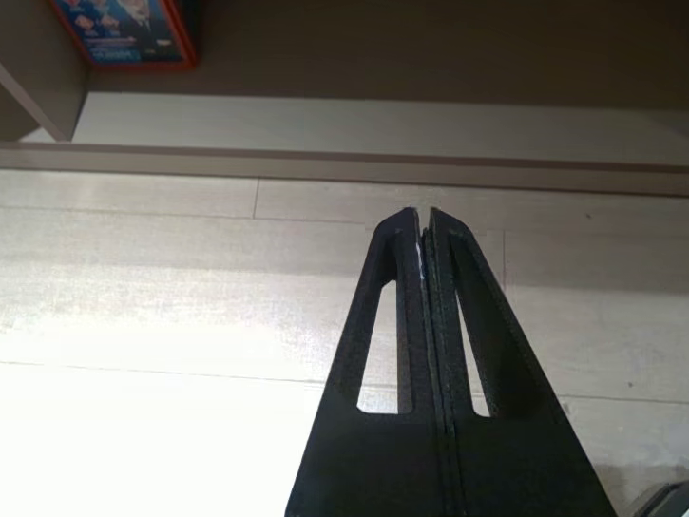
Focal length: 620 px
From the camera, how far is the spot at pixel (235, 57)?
around 76.0cm
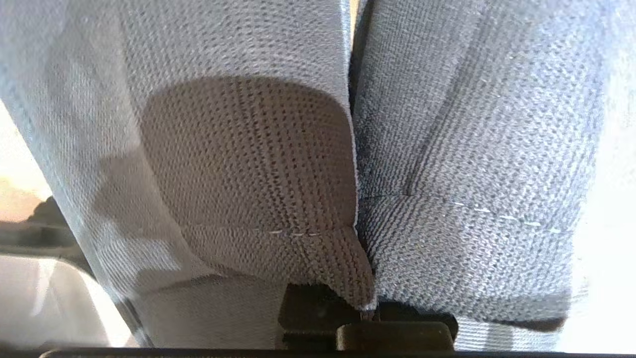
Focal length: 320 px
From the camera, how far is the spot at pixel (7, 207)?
around 51.1cm
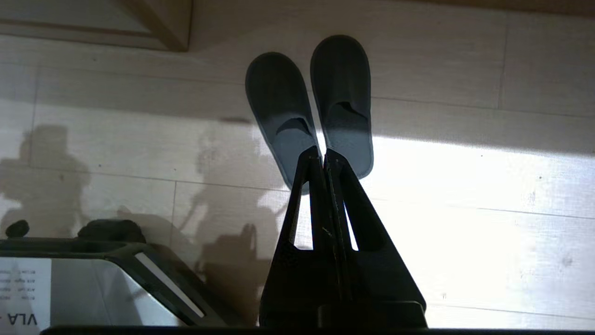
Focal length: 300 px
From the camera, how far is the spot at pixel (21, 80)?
around 57.2cm
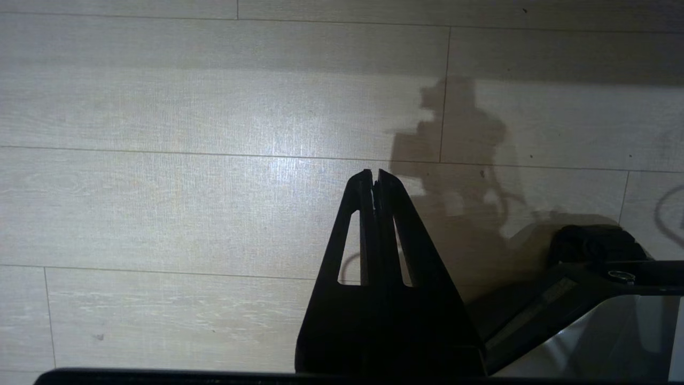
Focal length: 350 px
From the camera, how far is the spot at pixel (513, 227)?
around 54.3cm
